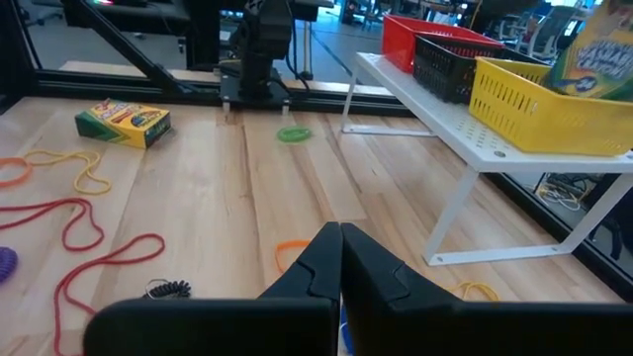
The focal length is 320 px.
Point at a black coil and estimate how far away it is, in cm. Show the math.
Position in the image: (174, 290)
Edges: (151, 289), (190, 289)
Size in the image = 190 - 151 = 39 px
Physical size ≈ 3.0 cm
Depth = focal length · physical size / size in the image = 320 · 3.0 / 39 = 24.6 cm
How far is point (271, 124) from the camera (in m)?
0.56
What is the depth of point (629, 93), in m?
0.29
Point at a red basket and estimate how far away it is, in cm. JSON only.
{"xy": [403, 28], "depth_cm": 43.6}
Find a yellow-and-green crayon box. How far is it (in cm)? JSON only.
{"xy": [122, 123], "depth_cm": 42.9}
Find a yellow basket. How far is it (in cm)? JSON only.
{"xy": [552, 123], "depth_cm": 27.0}
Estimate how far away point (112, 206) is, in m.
0.34
